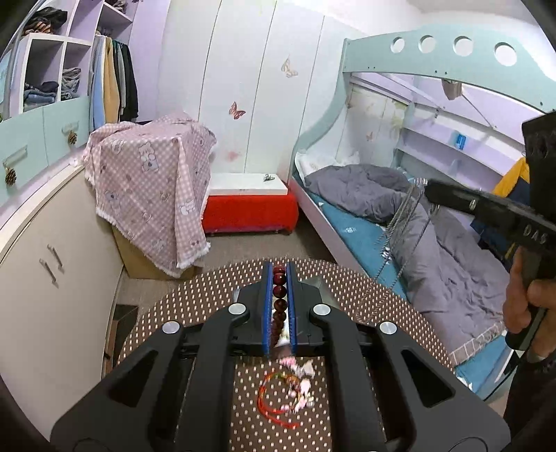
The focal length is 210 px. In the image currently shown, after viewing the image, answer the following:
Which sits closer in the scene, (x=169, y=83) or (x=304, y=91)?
(x=169, y=83)

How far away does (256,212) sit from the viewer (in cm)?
149.1

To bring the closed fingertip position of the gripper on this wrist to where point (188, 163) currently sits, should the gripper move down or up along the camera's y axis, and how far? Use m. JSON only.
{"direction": "up", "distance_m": 0.253}

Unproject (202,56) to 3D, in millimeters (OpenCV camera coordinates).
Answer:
(-519, -1084, 1102)

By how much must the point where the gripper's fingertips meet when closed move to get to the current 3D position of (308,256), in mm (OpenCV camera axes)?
(212, 263, 1380)

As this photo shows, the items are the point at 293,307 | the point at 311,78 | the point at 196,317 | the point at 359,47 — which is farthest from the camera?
the point at 311,78

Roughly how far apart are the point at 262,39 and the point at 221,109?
0.611 metres

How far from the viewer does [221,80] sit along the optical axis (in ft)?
4.091

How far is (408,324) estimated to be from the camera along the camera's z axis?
0.324 metres

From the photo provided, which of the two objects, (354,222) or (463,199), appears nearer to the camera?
(463,199)

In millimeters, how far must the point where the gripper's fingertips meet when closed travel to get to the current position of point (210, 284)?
276

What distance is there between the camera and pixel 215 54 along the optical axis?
3.686ft

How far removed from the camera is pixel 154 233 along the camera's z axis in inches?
35.28

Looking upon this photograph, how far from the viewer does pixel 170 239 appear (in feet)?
3.030

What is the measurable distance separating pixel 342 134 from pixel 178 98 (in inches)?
52.86

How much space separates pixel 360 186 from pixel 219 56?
4.397 feet

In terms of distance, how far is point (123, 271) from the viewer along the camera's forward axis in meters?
1.027

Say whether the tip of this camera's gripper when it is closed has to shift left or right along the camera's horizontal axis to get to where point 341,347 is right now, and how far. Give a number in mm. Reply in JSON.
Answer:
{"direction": "right", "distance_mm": 20}

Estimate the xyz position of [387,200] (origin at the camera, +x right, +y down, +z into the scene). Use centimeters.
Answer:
(61.8, -8.6, 111.5)

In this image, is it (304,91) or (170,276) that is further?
(304,91)

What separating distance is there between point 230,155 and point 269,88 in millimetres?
589

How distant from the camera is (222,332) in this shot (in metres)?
0.064

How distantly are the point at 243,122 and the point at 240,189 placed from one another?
51.0cm

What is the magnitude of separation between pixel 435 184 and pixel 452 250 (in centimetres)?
114.8

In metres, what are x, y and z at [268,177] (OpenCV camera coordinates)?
(-0.077, -0.293, 1.644)

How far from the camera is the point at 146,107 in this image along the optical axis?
1.110 m

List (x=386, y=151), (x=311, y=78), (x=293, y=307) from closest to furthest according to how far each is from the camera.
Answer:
(x=293, y=307) → (x=311, y=78) → (x=386, y=151)
